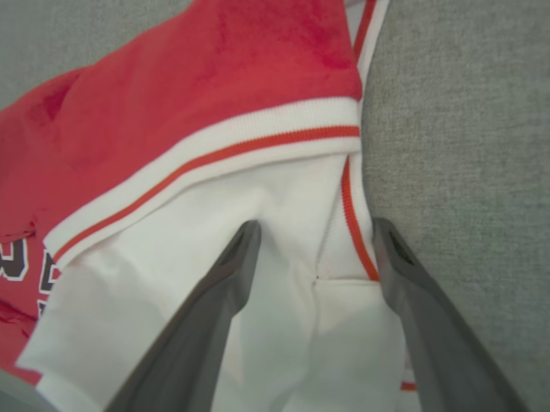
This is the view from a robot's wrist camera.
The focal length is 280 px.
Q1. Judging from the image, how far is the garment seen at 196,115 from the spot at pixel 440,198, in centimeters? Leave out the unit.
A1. 8.8

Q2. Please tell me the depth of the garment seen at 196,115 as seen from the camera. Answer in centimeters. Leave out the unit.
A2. 10.5

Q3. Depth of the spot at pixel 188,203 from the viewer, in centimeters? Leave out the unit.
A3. 11.5

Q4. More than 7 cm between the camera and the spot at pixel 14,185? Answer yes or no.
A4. Yes

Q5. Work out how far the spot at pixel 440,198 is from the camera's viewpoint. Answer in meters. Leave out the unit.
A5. 0.085

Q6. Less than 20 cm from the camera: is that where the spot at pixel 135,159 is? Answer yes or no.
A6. Yes

